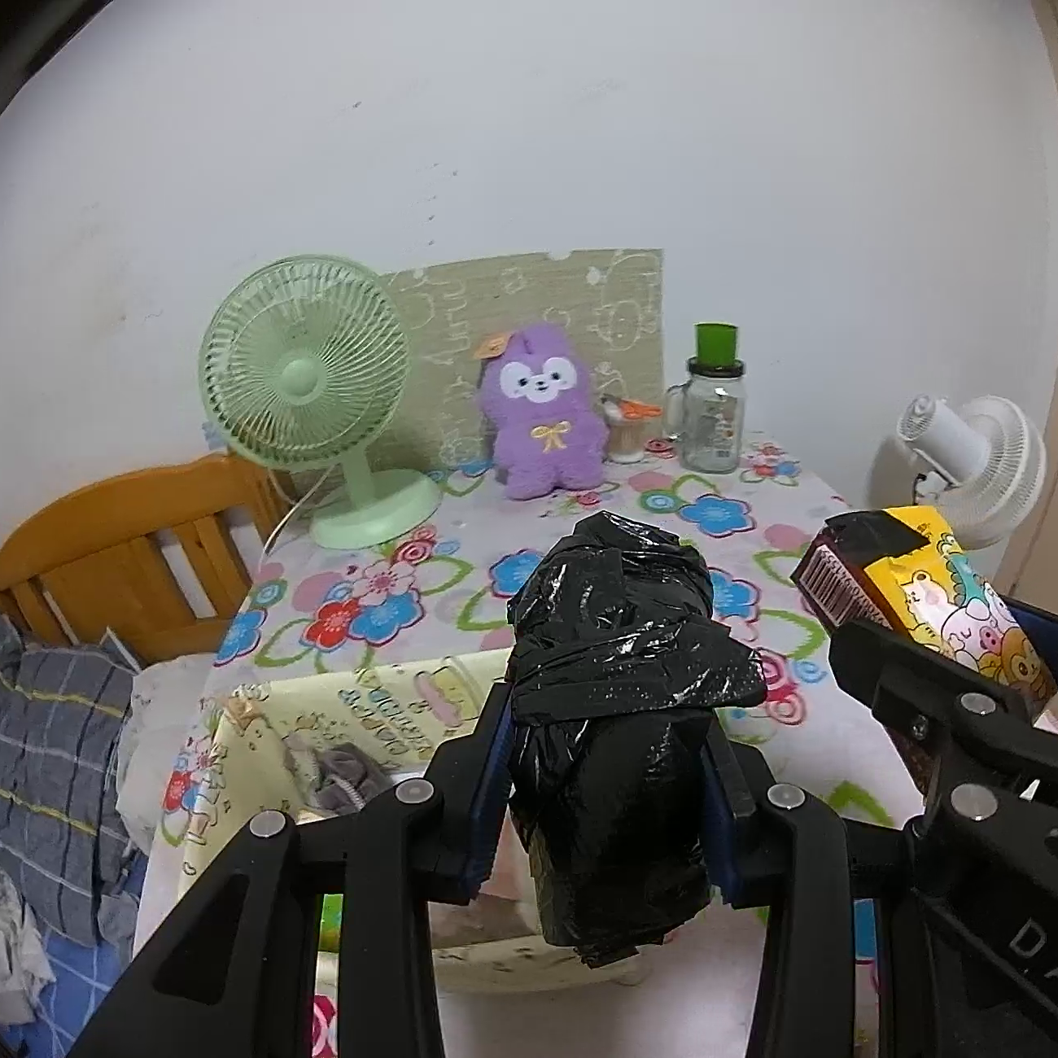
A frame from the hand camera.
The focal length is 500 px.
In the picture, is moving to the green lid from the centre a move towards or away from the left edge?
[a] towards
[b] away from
b
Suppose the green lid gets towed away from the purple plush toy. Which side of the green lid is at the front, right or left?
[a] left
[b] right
b
